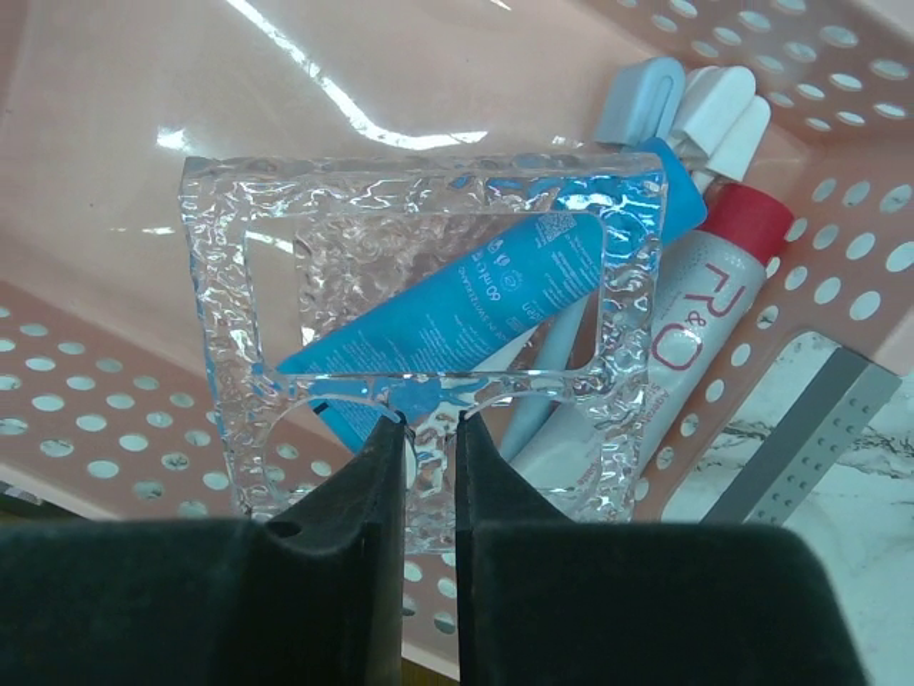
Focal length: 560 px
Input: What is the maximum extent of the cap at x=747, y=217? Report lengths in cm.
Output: around 2.6 cm
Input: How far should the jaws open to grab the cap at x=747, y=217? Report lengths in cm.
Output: It measures about 1.8 cm.
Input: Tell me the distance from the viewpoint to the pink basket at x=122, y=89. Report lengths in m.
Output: 0.199 m.
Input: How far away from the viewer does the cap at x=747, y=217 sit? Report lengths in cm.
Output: Close to 17.8 cm.
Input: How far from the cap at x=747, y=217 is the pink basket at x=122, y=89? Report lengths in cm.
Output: It's about 22.1 cm.
